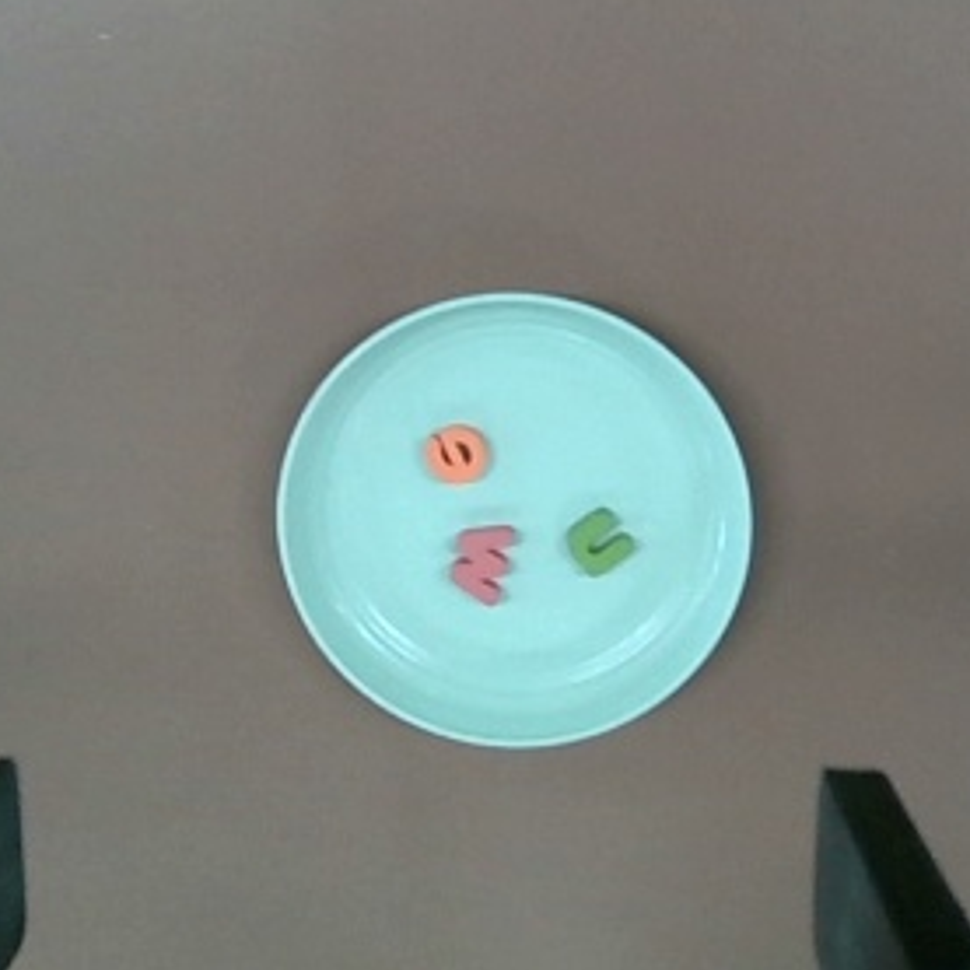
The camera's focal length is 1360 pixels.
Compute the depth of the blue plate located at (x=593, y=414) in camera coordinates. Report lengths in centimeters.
57.5 centimeters
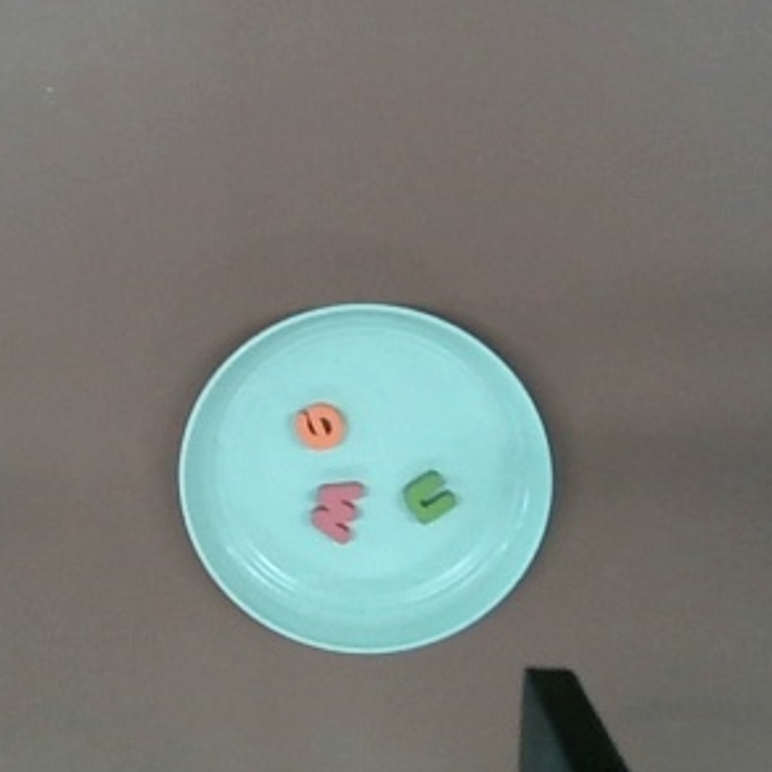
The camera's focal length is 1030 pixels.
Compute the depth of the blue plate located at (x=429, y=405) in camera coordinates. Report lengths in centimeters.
55.2 centimeters
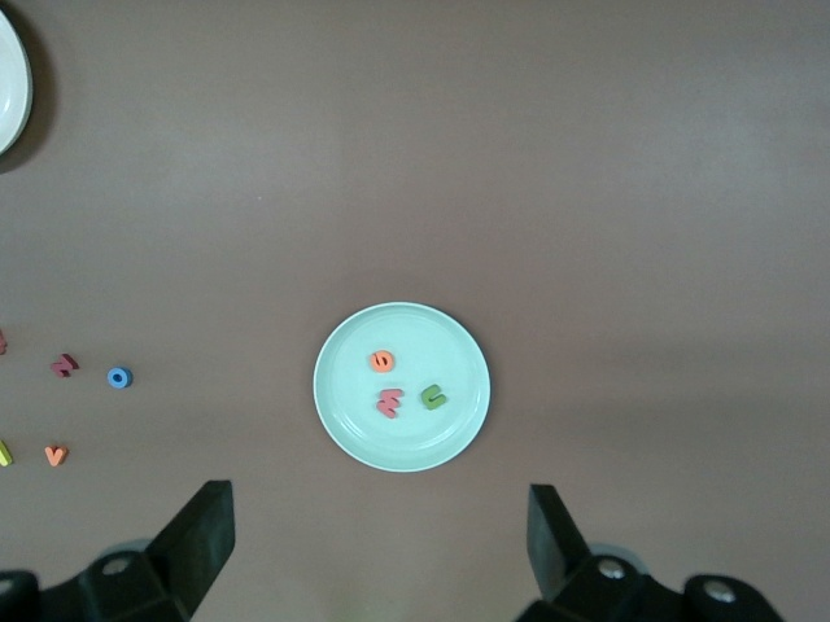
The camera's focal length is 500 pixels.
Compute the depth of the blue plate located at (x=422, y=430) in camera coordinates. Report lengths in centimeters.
58.9 centimeters
